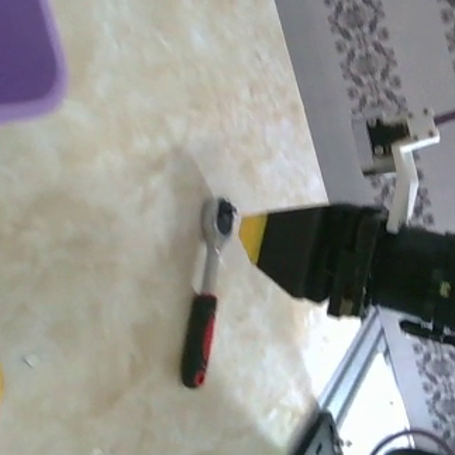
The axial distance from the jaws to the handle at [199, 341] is 230 mm.
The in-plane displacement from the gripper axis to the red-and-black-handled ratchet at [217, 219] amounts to 47 mm left and 164 mm down.
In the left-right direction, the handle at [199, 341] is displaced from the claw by 55 mm left.
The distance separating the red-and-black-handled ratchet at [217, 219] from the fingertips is 356 mm.
